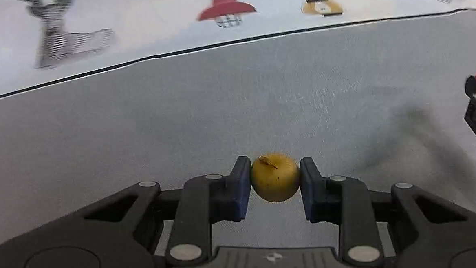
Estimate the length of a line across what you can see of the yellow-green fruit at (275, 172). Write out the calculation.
Physical span ~ 2.2 cm
Opposite edges: (275, 153), (275, 202)
Apparent span = 202 - 153 = 49 px
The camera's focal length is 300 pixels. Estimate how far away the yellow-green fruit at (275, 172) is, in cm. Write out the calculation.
Distance = focal length * physical span / apparent span = 300 * 2.2 / 49 = 13.5 cm
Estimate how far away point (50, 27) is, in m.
0.338
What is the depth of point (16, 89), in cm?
28.4
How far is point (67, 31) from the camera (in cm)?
34.5
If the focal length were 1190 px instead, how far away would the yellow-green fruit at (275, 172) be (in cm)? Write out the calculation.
Distance = focal length * physical span / apparent span = 1190 * 2.2 / 49 = 53.4 cm
